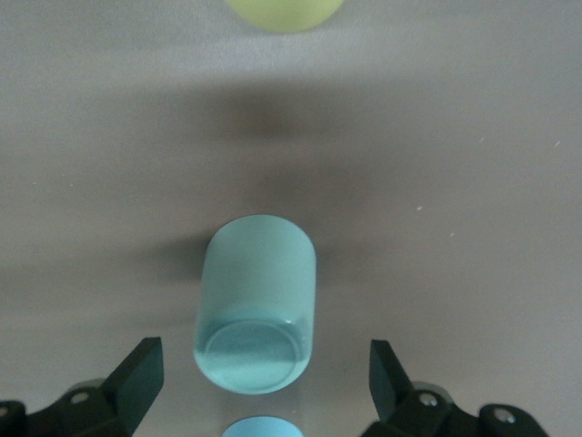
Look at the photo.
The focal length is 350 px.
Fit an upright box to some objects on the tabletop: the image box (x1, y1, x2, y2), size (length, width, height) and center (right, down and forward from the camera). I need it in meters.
- light blue cup: [194, 215, 316, 394]; [0.059, 0.058, 0.085]; [-0.020, 0.038, 0.195] m

